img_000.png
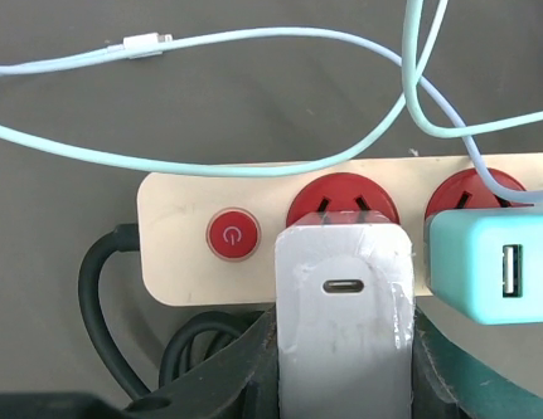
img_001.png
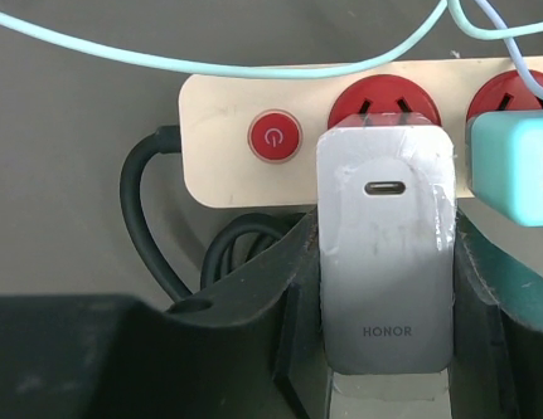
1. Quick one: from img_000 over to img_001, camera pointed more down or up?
Down
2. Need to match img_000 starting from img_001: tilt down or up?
Up
